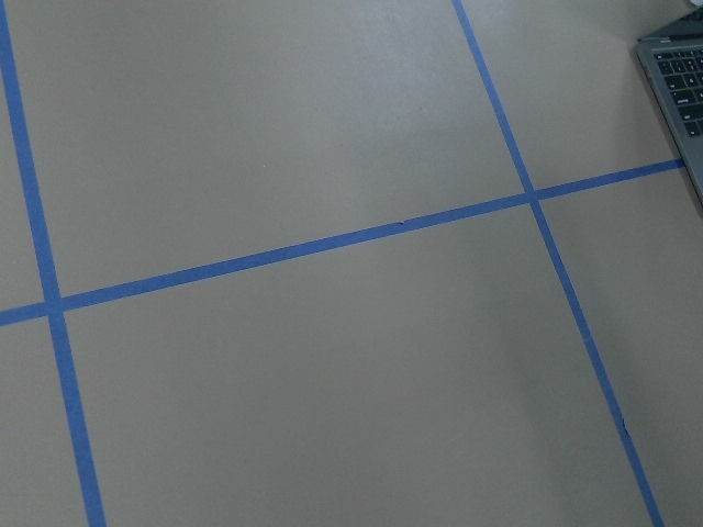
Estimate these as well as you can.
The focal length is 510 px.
[request] In terms of distance to the camera, which is greater: point (182, 493) or point (575, 489)? Answer in a sentence.
[reply] That would be point (575, 489).
[request] Give the depth of point (352, 267) relative to the camera. Use inches. Tell me briefly.
[reply] 16.2 inches from the camera.
[request] how far is point (182, 493) from point (352, 267) in real life
Use inches. Tell me briefly.
[reply] About 8.0 inches.
[request] Give the depth of point (332, 333) relative to the camera. Use inches. Answer in a sentence.
[reply] Its depth is about 15.5 inches.
[request] How far does the camera sit from point (78, 62)? Use inches. Answer in a sentence.
[reply] I'd say 15.7 inches.
[request] Could you estimate how far point (465, 260) is from the camera? Use inches. Answer in a sentence.
[reply] Point (465, 260) sits about 17.3 inches away.
[request] What is the distance between the camera and point (515, 488)? Use inches. Answer in a sentence.
[reply] I'd estimate 15.7 inches.
